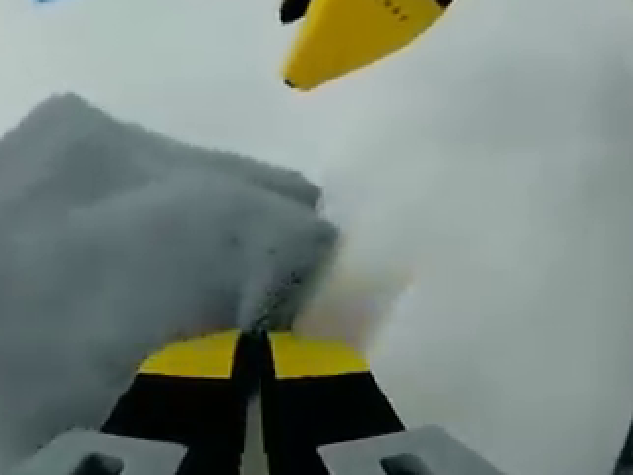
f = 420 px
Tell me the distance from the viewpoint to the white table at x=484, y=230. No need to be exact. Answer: 16 cm or so.
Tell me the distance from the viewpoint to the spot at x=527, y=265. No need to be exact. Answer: 15 cm or so.
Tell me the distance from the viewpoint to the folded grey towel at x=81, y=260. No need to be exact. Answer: 13 cm or so.
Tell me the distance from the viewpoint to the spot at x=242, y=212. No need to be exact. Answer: 14 cm or so.
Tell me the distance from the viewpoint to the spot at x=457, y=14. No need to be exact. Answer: 23 cm or so.
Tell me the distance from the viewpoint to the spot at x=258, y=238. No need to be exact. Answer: 14 cm or so.
